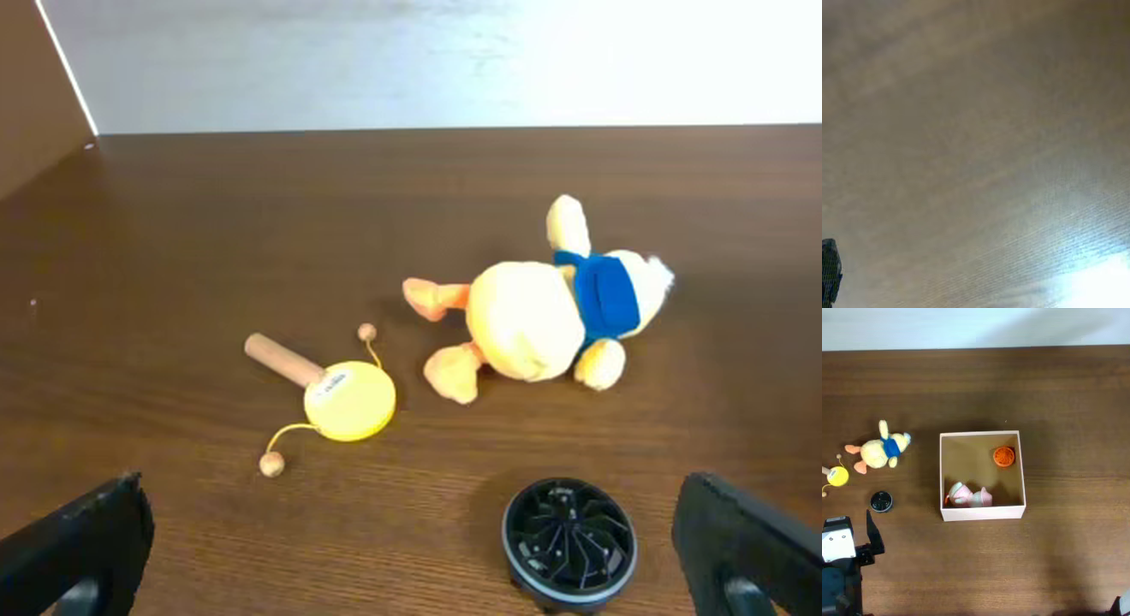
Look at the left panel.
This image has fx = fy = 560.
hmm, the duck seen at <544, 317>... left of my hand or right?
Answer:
right
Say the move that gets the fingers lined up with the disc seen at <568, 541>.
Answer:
right 6.0 cm, down 10.5 cm
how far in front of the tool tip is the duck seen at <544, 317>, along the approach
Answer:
18.1 cm
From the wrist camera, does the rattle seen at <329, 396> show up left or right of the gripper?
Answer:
left
